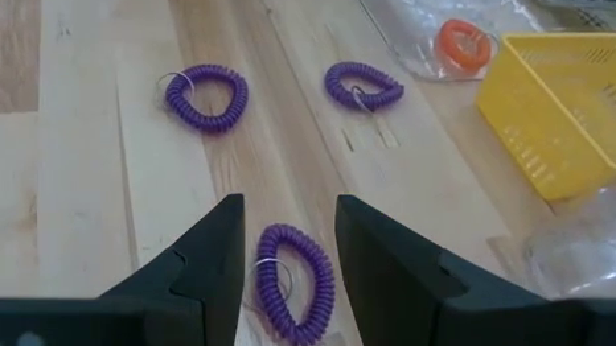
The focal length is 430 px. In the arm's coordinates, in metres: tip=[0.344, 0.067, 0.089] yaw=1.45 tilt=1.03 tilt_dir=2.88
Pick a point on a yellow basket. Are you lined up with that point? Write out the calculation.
Yellow basket: pixel (549, 119)
Going straight down, the gripper lands at: (220, 316)
Offset right in the picture ≈ 0.191 m
Offset up in the picture ≈ 0.114 m
Picture right, in the arm's axes = (cos(yaw), sin(yaw)) = (cos(1.45), sin(1.45)) = (0.121, 0.993)
Picture up, in the arm's axes = (-sin(yaw), cos(yaw)) = (-0.993, 0.121)
Move = offset right · picture right + offset up · picture up = 0.191 · (0.121, 0.993) + 0.114 · (-0.993, 0.121) = (-0.090, 0.203) m
New position = tip + move = (0.344, 0.067) + (-0.090, 0.203) = (0.254, 0.270) m
Distance to move = √((-0.090)² + 0.203²) = 0.222 m
Lined up (within 0.02 m)? 0.222 ≥ 0.02, so no
